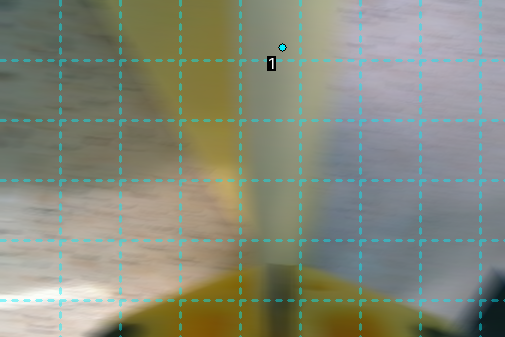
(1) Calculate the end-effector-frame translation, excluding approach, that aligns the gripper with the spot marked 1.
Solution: Move the gripper 0.001 meters to the right and 0.046 meters up.
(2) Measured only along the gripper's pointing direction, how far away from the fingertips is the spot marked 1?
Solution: Roughly 0.039 meters ahead of the tips.
